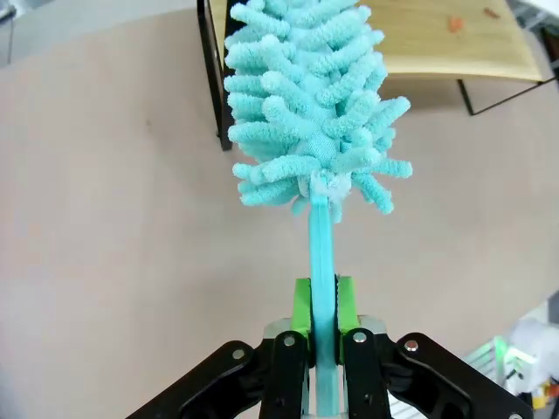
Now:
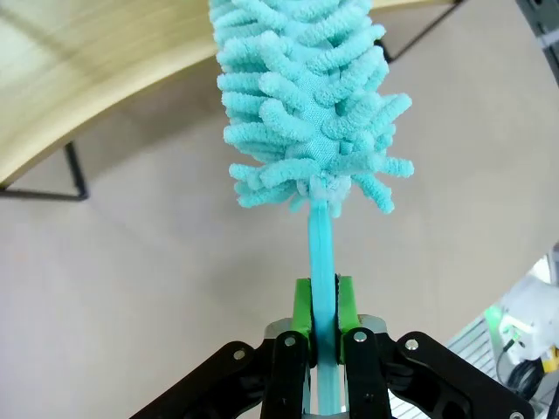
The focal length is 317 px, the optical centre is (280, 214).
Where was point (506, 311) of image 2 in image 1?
[511, 344]
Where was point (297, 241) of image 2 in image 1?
[397, 236]
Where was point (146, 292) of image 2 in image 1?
[264, 255]
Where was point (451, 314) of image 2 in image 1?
[486, 323]
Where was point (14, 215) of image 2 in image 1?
[132, 151]
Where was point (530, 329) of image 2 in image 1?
[532, 359]
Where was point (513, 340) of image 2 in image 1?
[514, 370]
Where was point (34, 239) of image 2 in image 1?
[151, 180]
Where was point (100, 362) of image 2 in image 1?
[188, 320]
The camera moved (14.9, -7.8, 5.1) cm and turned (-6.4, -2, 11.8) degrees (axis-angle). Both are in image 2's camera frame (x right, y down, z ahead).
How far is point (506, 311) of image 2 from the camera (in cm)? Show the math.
Same point in image 1: (511, 344)
Lens distortion: too large to triangulate
Depth by eye ≈ 53.9 cm
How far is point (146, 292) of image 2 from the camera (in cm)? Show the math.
Same point in image 1: (264, 255)
Lens distortion: too large to triangulate
Depth by eye ≈ 32.3 cm
